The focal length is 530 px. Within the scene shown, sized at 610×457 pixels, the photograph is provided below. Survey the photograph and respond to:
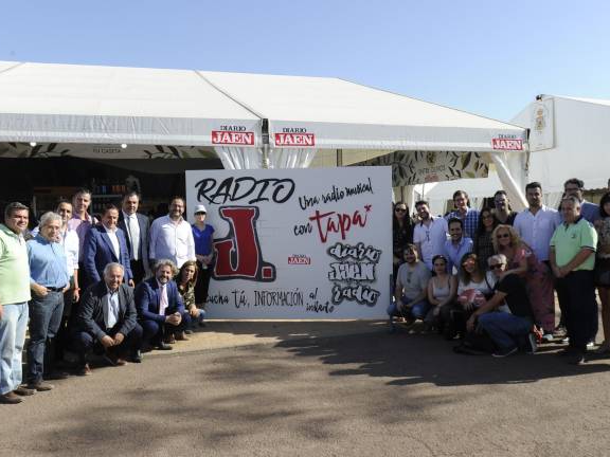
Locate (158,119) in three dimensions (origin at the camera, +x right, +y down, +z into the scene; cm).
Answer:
(-198, -149, 726)

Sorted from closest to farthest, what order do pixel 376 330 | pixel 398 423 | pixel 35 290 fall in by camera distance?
pixel 398 423 → pixel 35 290 → pixel 376 330

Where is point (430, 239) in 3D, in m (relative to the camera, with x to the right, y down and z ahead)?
(1.62, 0.14, 6.82)

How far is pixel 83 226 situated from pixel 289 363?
2767mm

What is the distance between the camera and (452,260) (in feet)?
21.1

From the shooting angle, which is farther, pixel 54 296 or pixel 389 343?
pixel 389 343

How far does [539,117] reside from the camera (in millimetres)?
20527

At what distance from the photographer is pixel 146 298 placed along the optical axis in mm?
5473

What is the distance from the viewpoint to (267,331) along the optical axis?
259 inches

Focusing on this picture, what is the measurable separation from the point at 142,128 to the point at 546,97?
1748 cm

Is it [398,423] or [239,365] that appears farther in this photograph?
[239,365]

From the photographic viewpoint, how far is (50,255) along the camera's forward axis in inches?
183

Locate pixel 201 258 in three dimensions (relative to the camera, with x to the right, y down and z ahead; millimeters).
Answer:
(-1311, 384, 6804)

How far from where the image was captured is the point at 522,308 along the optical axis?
17.3 ft

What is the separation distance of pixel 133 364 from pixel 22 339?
1.17 m

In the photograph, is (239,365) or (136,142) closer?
(239,365)

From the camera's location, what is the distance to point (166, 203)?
483 inches

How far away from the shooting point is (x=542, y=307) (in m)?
5.60

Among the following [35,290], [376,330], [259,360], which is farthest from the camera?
[376,330]

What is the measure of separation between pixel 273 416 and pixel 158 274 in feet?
7.66

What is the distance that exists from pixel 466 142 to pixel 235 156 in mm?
3675

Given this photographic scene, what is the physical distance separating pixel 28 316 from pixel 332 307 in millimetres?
3574

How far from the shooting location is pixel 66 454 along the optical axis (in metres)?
3.28
